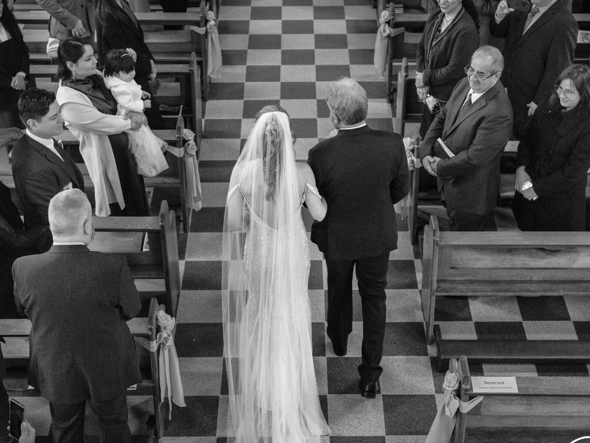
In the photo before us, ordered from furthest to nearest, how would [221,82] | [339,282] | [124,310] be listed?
1. [221,82]
2. [339,282]
3. [124,310]

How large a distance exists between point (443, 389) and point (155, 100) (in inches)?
117

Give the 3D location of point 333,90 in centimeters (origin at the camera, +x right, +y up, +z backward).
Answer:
(19, 64, -443)

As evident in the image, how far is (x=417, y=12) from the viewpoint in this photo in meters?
8.00

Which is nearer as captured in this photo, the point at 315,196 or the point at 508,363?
the point at 315,196

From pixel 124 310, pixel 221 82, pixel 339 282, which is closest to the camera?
pixel 124 310

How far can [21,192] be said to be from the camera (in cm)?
471

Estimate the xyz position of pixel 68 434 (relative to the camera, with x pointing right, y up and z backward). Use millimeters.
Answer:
(-1059, -991, -4377)

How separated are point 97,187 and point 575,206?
2.85 m

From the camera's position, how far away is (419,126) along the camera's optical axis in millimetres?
7385

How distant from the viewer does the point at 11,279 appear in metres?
4.90

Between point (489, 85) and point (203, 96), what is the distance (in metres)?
3.30

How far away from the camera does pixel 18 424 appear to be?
4643 millimetres

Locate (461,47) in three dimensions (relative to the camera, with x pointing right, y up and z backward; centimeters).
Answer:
(108, 113, -589)

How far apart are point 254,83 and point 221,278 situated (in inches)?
112

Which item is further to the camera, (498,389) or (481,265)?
(481,265)

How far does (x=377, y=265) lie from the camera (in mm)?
4839

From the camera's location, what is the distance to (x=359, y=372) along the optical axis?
17.4 feet

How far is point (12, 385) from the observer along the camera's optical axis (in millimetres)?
4901

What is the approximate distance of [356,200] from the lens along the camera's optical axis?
4.59 metres

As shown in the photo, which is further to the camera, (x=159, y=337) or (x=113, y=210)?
(x=113, y=210)

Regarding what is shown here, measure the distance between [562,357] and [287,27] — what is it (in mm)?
4914

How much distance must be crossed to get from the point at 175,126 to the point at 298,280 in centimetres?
220
